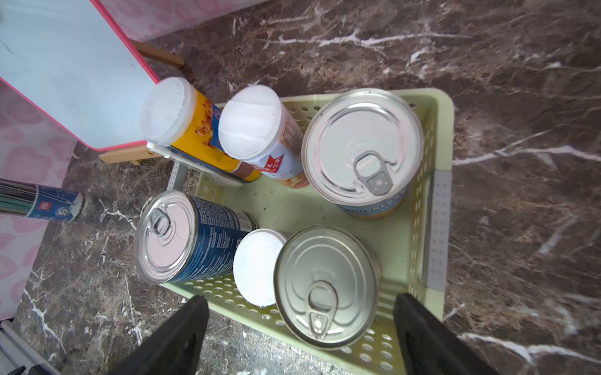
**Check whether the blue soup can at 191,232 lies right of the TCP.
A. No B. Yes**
A

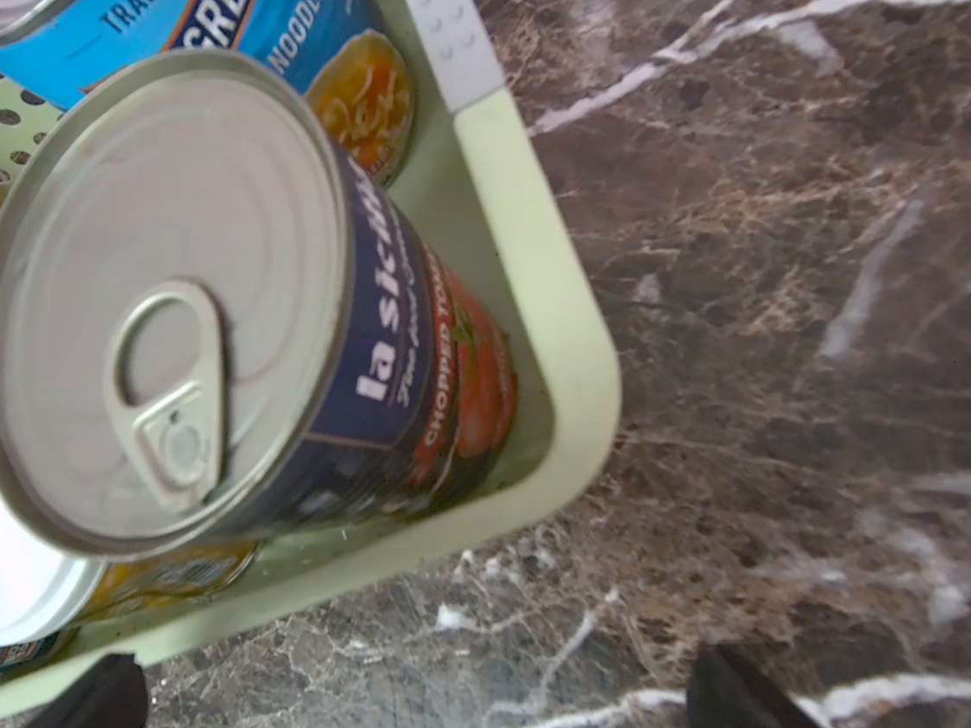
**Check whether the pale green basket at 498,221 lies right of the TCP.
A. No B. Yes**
B

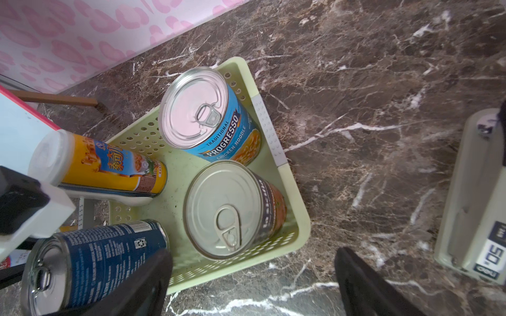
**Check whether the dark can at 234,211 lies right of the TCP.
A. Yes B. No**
B

